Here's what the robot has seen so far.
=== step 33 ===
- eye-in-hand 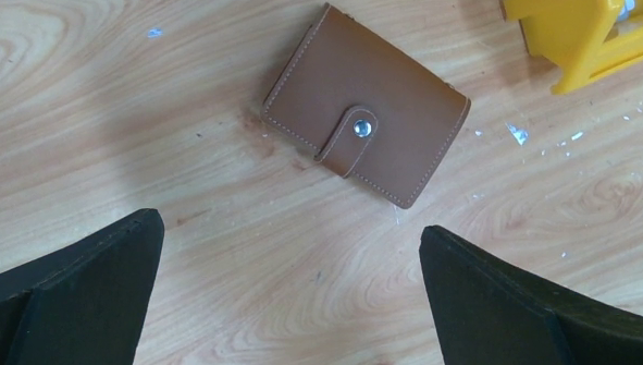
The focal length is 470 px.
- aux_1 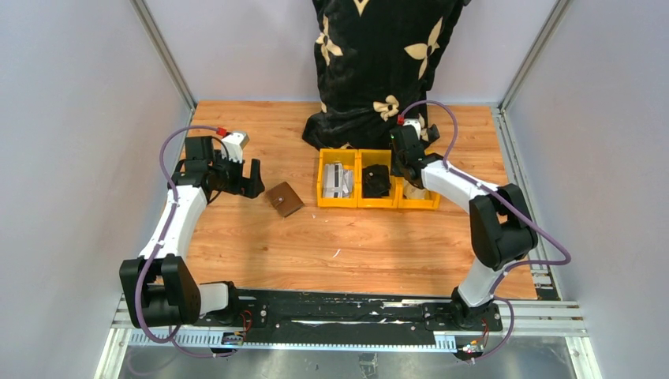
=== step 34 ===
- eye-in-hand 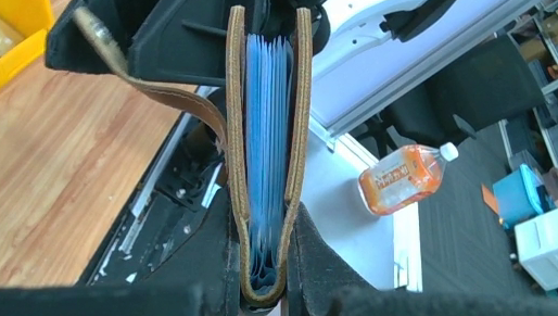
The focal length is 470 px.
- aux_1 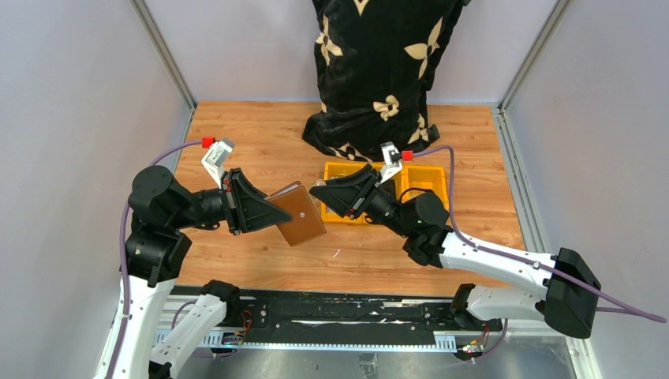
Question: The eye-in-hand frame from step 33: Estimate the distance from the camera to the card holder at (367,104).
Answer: 26.2 centimeters

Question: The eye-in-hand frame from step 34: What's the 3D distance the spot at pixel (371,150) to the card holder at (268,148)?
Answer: 267.4 centimeters

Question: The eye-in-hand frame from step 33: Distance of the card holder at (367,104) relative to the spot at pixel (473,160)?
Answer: 8.6 centimeters

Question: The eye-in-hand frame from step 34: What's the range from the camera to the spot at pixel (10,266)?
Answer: 46.0 centimeters

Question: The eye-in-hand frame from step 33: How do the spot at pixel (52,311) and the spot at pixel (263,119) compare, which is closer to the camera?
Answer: The spot at pixel (52,311)

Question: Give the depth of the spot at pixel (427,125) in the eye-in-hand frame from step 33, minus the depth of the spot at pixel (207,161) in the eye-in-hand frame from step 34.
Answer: -41.3 centimeters

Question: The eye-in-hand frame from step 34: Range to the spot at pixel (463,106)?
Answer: 258.6 centimeters

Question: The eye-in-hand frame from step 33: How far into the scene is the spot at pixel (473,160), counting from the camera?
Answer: 30.3 centimeters

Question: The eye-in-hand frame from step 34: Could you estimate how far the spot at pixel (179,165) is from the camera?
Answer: 66.8 centimeters

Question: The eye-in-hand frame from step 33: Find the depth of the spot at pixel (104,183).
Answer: 25.4 centimeters

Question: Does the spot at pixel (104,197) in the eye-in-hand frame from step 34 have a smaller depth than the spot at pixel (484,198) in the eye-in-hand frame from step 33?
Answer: No

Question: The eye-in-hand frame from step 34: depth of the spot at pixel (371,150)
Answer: 272.9 centimeters

